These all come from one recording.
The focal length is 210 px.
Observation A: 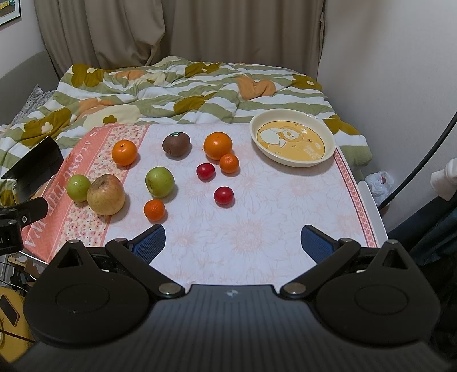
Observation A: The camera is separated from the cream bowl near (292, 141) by 0.480 m.
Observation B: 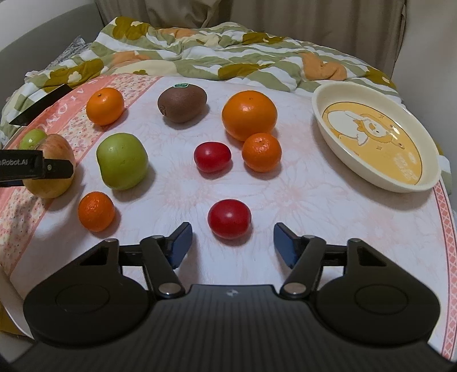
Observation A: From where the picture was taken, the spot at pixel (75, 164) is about 0.413 m away.
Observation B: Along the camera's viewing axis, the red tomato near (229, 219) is 0.154 m out.
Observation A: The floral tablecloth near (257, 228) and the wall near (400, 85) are 0.839 m apart.
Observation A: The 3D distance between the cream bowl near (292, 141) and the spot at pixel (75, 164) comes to 0.525 m.
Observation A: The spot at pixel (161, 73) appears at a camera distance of 1.126 m.
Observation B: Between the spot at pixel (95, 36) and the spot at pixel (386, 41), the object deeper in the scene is the spot at pixel (95, 36).
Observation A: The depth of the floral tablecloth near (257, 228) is 0.337 m.
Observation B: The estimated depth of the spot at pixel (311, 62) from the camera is 0.723 m.
